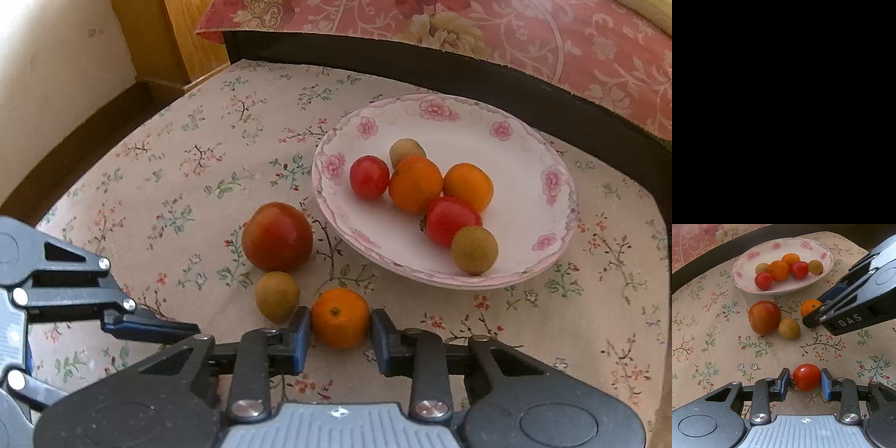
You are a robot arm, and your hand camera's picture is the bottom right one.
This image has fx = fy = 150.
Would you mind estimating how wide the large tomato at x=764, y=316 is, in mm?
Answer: 41 mm
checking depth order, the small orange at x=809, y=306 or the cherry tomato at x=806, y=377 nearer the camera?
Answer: the cherry tomato
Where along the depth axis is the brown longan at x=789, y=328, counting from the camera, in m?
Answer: 0.183 m
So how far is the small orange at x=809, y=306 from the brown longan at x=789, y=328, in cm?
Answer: 3.9 cm
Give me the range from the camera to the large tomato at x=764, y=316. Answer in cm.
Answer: 17.6 cm
